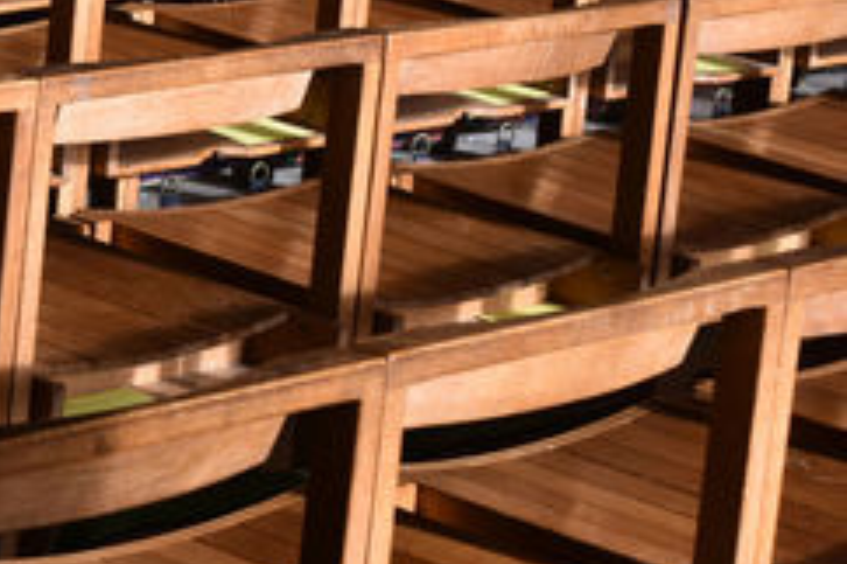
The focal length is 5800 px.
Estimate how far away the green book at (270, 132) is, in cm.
763.0
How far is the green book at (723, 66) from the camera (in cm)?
857.3
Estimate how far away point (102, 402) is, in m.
6.29
